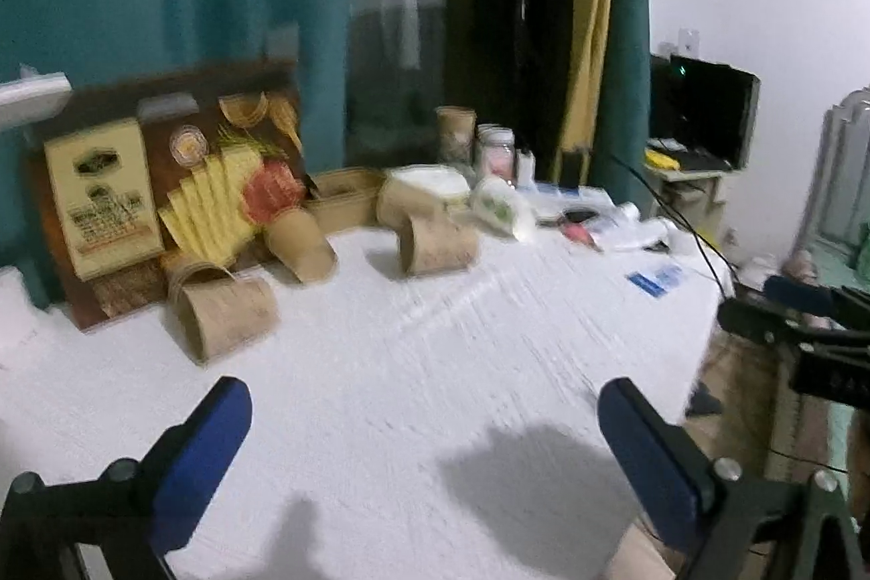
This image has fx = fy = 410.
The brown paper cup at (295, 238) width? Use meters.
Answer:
0.059 meters
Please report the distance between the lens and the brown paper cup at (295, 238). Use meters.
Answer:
0.465 meters
